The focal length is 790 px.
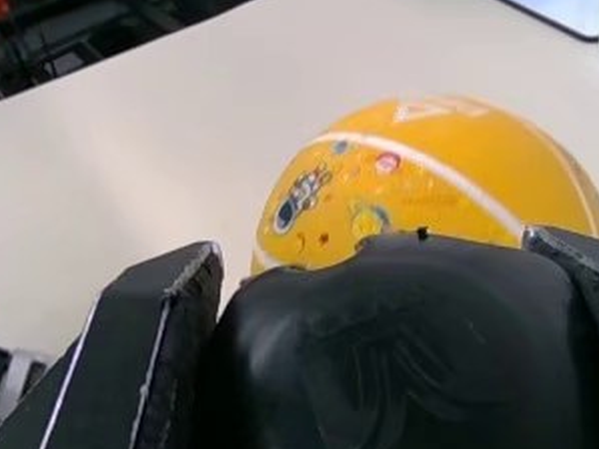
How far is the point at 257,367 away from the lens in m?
0.075

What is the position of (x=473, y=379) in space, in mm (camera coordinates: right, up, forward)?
(16, -14, 70)

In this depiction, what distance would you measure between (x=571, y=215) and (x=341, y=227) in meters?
0.093

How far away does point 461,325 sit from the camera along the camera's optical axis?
7.4cm

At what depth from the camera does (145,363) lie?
0.068 metres

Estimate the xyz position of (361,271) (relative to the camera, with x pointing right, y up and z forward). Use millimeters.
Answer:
(6, -5, 81)

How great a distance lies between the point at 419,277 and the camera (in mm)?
79

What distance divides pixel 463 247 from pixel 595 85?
596 millimetres

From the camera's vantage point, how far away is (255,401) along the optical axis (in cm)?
7.2

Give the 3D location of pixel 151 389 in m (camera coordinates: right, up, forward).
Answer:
(-0.013, -0.014, 0.067)

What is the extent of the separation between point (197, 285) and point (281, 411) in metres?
0.020

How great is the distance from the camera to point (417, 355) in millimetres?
72

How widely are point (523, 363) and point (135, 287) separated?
38 mm

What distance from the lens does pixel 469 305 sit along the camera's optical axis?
0.076m

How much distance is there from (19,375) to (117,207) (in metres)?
0.288

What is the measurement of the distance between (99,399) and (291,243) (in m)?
0.269

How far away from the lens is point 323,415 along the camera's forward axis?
0.227 feet

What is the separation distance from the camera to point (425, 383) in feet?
0.230
